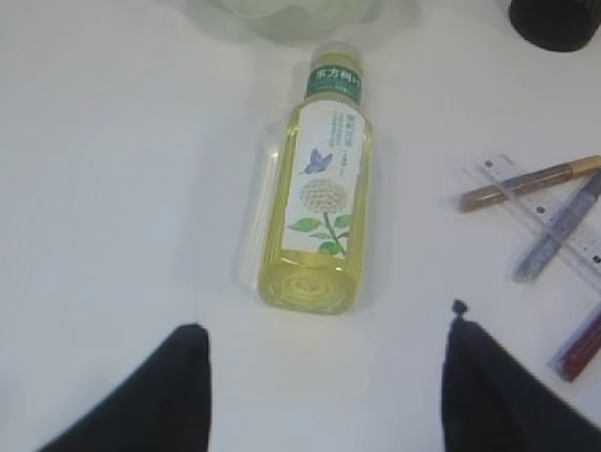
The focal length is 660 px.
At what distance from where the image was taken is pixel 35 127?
46.6 centimetres

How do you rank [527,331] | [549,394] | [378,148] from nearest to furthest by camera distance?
[549,394] < [527,331] < [378,148]

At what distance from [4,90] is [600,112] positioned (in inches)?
18.44

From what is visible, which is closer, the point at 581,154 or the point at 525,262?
the point at 525,262

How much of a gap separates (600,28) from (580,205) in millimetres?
223

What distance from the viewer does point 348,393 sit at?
397mm

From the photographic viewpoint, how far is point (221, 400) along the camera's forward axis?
0.385m

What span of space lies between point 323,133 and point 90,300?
175mm

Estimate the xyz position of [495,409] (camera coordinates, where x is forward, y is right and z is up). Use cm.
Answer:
(9.1, 2.6, -2.5)

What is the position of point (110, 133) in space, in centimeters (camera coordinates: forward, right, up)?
(47.2, -13.5, 6.6)

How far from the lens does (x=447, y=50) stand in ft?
1.850

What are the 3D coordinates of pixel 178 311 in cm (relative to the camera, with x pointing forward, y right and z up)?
(41.0, -7.5, -5.2)

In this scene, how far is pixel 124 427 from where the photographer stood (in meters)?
0.085

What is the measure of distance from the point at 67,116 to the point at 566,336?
37.4cm

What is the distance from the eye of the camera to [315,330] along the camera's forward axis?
16.31 inches

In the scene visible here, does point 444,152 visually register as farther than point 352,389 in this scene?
Yes

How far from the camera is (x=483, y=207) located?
48.0 cm

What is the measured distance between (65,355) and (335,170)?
191 mm

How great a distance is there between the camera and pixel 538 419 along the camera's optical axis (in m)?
0.086

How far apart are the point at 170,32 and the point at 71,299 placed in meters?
0.237

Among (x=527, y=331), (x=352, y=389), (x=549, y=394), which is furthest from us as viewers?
(x=527, y=331)

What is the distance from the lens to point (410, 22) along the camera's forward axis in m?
0.577

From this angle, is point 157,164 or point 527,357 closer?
point 527,357
